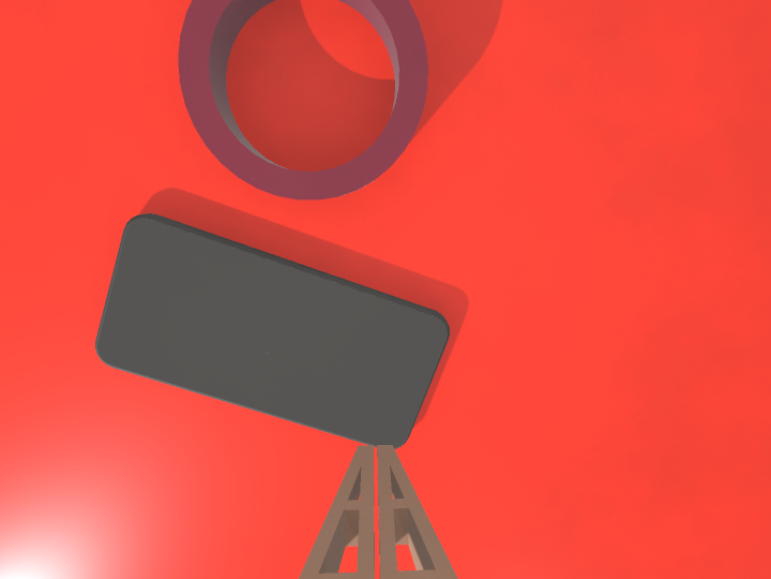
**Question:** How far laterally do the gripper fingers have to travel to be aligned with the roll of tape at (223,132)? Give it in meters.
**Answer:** It's 0.061 m to the left.

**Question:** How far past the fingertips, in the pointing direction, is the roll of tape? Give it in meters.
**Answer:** Roughly 0.079 m.

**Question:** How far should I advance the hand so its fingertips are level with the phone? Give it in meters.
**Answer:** 0.093 m.

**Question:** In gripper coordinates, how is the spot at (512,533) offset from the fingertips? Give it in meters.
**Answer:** Travel 0.078 m to the right, 0.118 m down and 0.101 m forward.

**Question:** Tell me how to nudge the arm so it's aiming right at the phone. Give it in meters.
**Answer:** 0.051 m to the left and 0.006 m up, roughly.

